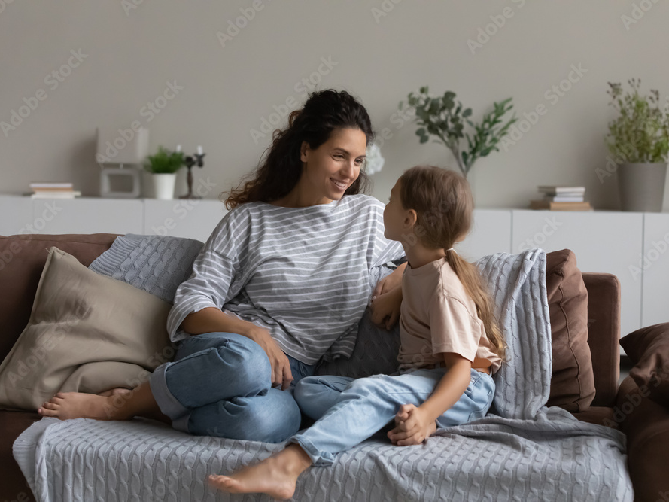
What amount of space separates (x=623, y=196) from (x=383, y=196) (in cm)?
131

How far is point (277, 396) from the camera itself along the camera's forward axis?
1586mm

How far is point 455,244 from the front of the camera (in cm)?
188

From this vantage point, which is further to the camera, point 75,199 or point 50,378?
point 75,199

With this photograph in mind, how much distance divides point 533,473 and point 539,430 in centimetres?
19

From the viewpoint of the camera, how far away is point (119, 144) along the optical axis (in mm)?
4028

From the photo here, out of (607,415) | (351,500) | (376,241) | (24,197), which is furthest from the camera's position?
(24,197)

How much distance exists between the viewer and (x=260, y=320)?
6.02ft

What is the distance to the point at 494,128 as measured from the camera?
12.8 ft

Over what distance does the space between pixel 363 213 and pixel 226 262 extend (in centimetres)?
43

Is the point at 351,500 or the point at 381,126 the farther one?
the point at 381,126

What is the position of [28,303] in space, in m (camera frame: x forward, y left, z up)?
(1.92, 0.86, -0.15)

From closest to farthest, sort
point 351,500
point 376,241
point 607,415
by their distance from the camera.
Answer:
1. point 351,500
2. point 607,415
3. point 376,241

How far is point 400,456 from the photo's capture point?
139 centimetres

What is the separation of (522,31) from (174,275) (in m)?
2.76

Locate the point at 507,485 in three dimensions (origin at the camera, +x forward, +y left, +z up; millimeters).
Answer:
(1333, -340, -462)

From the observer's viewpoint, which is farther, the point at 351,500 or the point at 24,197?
the point at 24,197

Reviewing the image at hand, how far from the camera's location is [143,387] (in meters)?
1.63

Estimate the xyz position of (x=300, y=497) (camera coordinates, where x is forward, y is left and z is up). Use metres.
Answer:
(1.37, 0.07, -0.50)

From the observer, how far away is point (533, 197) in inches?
155

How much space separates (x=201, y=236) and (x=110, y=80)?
1210mm

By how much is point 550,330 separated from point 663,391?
1.06ft

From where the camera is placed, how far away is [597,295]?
70.5 inches
